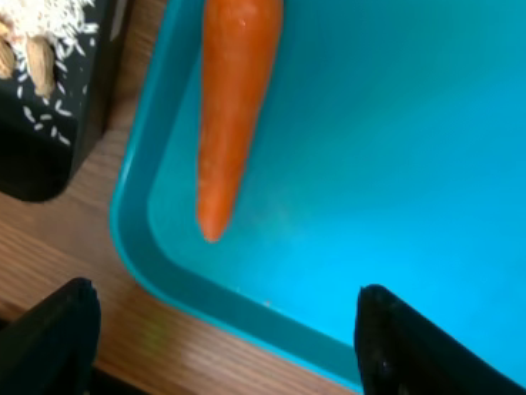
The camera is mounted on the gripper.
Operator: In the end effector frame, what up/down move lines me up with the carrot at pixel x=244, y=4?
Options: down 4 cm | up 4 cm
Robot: up 4 cm
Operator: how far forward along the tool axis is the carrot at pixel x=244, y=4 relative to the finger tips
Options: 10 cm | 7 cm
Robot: 10 cm
